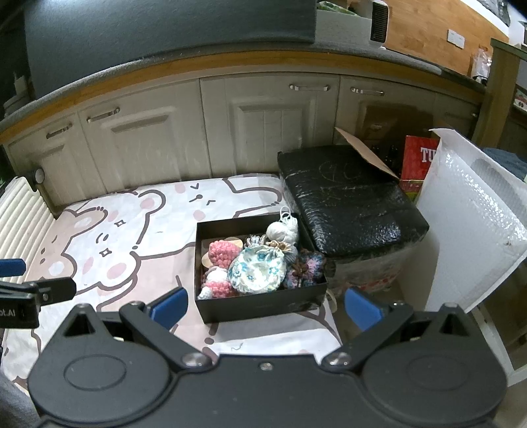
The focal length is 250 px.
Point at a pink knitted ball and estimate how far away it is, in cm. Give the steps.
Location: (224, 251)
Edge pixels: (214, 265), (229, 240)
Size in pixels = √((229 - 214)² + (265 - 240)²) = 29 px
Physical size ≈ 4.8 cm
Depth = focal length · physical size / size in pixels = 250 · 4.8 / 29 = 41.4 cm
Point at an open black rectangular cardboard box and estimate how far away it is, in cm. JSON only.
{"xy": [264, 305], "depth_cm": 34.8}
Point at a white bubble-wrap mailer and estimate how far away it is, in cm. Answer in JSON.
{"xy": [470, 224], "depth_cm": 34.0}
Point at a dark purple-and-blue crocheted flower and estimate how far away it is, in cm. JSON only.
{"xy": [308, 267], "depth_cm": 35.9}
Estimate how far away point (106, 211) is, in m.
0.581
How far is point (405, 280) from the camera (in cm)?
54.2
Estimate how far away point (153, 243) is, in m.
0.492
